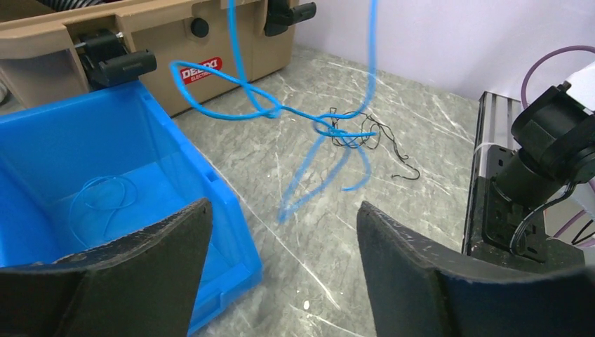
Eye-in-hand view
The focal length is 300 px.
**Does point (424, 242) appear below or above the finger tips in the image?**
below

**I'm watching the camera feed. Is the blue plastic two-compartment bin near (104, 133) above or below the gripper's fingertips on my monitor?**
above

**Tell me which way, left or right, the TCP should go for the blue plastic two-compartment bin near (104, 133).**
left

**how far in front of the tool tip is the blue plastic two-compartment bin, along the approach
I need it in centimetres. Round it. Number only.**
16

